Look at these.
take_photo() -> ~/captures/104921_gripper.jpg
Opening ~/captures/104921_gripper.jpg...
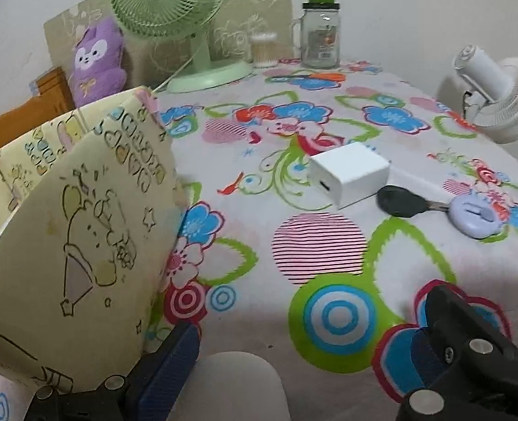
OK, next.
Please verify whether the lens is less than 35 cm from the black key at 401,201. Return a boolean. True
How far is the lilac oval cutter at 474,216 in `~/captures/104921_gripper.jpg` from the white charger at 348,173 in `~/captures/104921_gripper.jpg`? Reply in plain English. Straight-line distance, the lilac oval cutter at 474,216 in `~/captures/104921_gripper.jpg` to the white charger at 348,173 in `~/captures/104921_gripper.jpg`: 9.5 cm.
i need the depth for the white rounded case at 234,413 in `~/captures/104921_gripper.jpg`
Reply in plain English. The white rounded case at 234,413 in `~/captures/104921_gripper.jpg` is at a depth of 8.6 cm.
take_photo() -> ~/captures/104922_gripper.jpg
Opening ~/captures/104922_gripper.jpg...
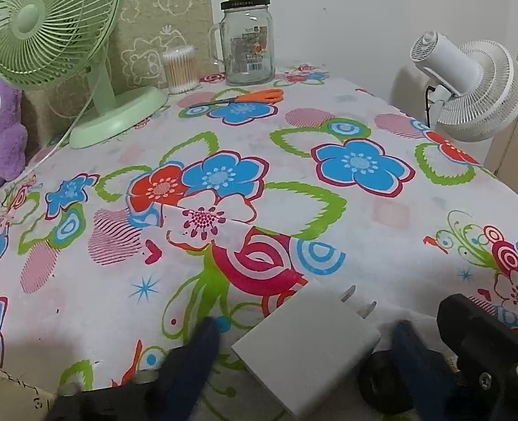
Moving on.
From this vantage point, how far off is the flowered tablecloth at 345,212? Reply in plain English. The flowered tablecloth at 345,212 is at a depth of 17.4 cm.
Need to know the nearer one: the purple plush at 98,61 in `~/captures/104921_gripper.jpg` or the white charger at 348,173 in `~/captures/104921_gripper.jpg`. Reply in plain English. Of the purple plush at 98,61 in `~/captures/104921_gripper.jpg` and the white charger at 348,173 in `~/captures/104921_gripper.jpg`, the shallower in depth is the white charger.
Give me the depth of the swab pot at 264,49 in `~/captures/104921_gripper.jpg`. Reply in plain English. From the look of it, the swab pot at 264,49 in `~/captures/104921_gripper.jpg` is 51.8 cm from the camera.
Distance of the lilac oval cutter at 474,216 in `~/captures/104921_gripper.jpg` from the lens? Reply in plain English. From where the picture was taken, the lilac oval cutter at 474,216 in `~/captures/104921_gripper.jpg` is about 15.2 cm away.
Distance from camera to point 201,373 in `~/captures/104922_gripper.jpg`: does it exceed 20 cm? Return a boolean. False
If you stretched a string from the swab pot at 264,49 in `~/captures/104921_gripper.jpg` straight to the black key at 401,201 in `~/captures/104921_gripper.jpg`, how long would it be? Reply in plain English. The Euclidean distance from the swab pot at 264,49 in `~/captures/104921_gripper.jpg` to the black key at 401,201 in `~/captures/104921_gripper.jpg` measures 48.2 cm.
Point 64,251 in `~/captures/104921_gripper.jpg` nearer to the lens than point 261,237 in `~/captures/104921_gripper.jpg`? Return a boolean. True
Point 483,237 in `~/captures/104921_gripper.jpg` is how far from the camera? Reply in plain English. The depth of point 483,237 in `~/captures/104921_gripper.jpg` is 14.5 cm.
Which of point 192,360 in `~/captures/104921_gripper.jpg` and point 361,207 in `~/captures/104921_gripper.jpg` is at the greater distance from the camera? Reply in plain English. Depth comparison of point 192,360 in `~/captures/104921_gripper.jpg` and point 361,207 in `~/captures/104921_gripper.jpg`: the farther is point 361,207 in `~/captures/104921_gripper.jpg`.
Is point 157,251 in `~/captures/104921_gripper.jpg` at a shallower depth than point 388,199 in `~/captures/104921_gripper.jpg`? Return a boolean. True
